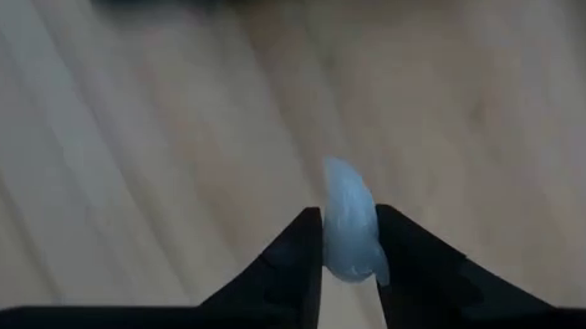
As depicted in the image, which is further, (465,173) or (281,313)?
(465,173)

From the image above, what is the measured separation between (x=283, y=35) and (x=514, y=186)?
104 millimetres

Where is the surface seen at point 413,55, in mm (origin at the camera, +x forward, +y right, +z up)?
(143, 44, 39)

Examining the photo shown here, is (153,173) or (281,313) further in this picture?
(153,173)

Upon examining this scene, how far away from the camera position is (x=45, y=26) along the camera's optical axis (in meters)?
0.131

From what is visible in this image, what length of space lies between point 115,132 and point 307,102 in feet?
0.216

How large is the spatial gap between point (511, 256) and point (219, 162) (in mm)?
117

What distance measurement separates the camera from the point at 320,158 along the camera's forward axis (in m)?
0.143

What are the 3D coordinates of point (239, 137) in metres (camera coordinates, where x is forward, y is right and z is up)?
(0.140, -0.018, 0.010)

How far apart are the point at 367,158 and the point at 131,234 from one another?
0.086 m

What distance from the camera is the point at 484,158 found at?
14.9 centimetres

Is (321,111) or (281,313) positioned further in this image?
(321,111)

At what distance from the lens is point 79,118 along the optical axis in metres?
0.135

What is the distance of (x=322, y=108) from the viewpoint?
0.142 metres

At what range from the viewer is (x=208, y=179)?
0.462ft

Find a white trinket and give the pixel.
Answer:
(348,224)

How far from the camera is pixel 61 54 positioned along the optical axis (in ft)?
0.435

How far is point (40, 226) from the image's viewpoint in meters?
0.137
